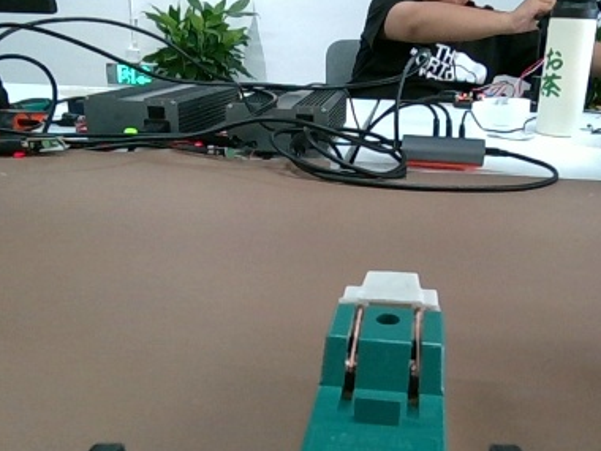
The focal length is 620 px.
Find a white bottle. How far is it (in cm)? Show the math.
Location: (573, 15)
Endpoints: (545, 59), (590, 65)
Size in pixels = √((590 - 545)² + (65 - 59)²) = 45 px
Physical size ≈ 6.8 cm
Distance from the camera = focal length × physical size / size in pixels = 620 × 6.8 / 45 = 93.7 cm
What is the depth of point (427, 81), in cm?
167.2
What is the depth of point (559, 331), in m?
0.325
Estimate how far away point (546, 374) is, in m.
0.285
